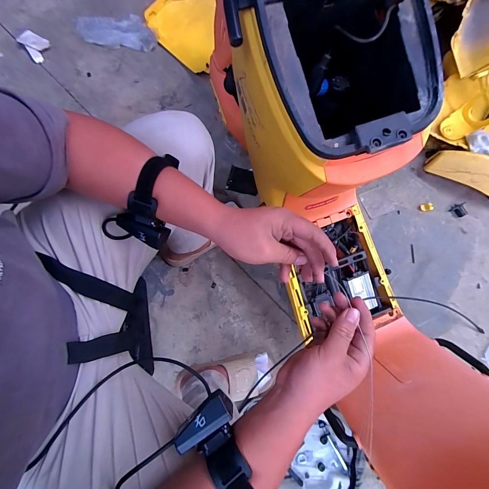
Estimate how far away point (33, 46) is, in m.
0.962
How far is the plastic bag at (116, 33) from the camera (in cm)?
101.6
